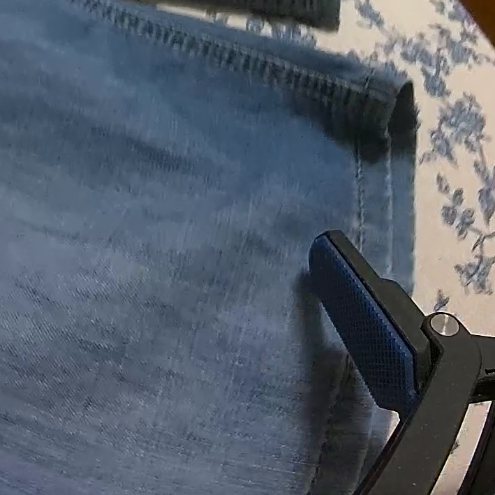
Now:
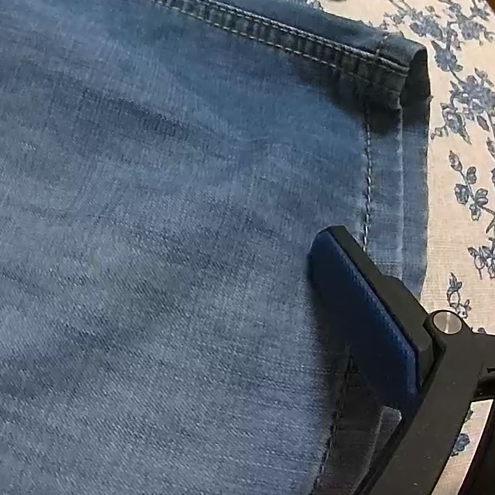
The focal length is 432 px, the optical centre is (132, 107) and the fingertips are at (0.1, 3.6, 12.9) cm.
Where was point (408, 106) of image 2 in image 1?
[396, 135]
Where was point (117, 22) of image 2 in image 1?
[122, 61]
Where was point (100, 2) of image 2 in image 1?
[105, 41]
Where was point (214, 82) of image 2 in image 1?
[214, 117]
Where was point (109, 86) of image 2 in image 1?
[116, 123]
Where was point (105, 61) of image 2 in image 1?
[111, 99]
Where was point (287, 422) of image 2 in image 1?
[286, 427]
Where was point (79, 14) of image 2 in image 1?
[86, 53]
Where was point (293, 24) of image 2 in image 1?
[287, 61]
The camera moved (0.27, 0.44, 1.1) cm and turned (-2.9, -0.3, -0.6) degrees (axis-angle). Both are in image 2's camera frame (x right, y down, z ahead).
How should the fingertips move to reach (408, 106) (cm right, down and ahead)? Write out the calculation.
Same point in image 1: (396, 135)
Lens distortion: too large to triangulate
Estimated depth ≈ 13.7 cm
Right of the camera ≈ 10.2 cm
Down from the camera ≈ -0.1 cm
Offset = (right, down, depth) - fingertips = (10.2, -0.1, 13.7) - (0.1, 3.6, 12.9) = (10.1, -3.7, 0.8) cm
Would the fingertips close on that exact spot? no
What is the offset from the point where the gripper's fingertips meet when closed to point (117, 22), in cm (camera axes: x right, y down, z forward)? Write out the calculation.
Same point in image 1: (122, 61)
Lens distortion: small
Corrected for the turn = (122, 61) rotated by (2.9, 0.3, 0.6) degrees = (125, 39)
Disparity in y = 39 - 22 = 17 px
Pixels from centre = 39 - 107 = -68 px
Depth = (focal length × move down - pixels from centre × move ahead) / disparity = (432 × 0.44 - (-68) × 1.1) / 17 = (190.08 - (-74.8)) / 17 = 264.88 / 17 = 15.6 cm
Right of the camera = (x - centre x) × depth / focal length = (117 - 132) × 15.6 / 432 = -0.5 cm
Down from the camera = (y - centre y) × depth / focal length = (22 - 107) × 15.6 / 432 = -3.1 cm
Offset = (right, down, depth) - fingertips = (-0.5, -3.1, 15.6) - (0.1, 3.6, 12.9) = (-0.6, -6.7, 2.7) cm
Would the fingertips close on that exact spot? no
